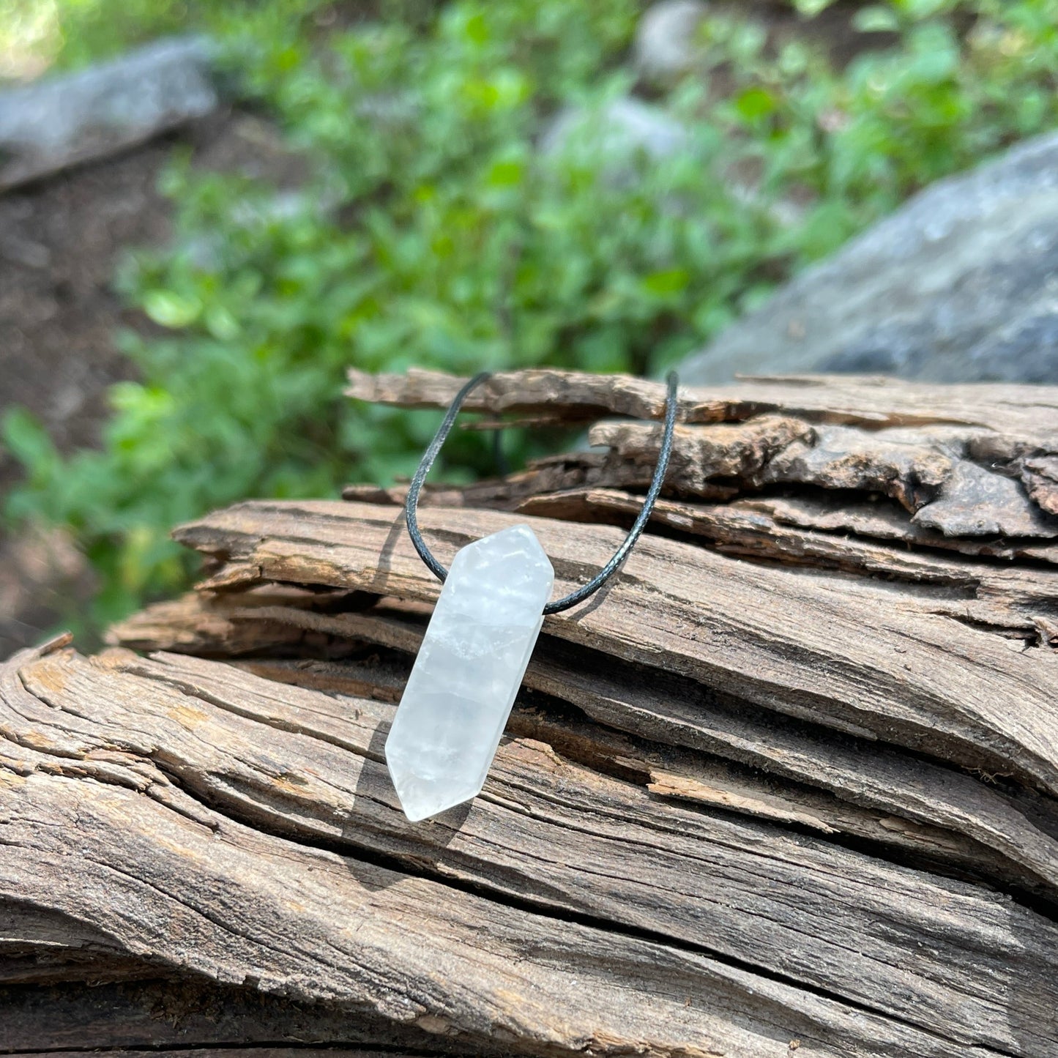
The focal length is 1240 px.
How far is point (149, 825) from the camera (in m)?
0.176
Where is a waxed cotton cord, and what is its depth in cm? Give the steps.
Location: (618, 553)
Edges: (404, 503), (660, 490)
Size in the image = √((660 − 404)² + (503 − 490)²) = 256 px
Actual size ≈ 4.0 cm
Distance from the camera = focal length × actual size / size in the image = 1240 × 4.0 / 256 = 19.4 cm
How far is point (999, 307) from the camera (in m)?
0.249
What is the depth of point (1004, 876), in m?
0.171
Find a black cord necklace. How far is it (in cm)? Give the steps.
Location: (482, 642)
Edges: (405, 813), (668, 375)
Size in the image = √((668 − 405)² + (813 − 375)²) = 511 px
Actual size ≈ 7.6 cm
Distance from the camera = focal length × actual size / size in the image = 1240 × 7.6 / 511 = 18.4 cm
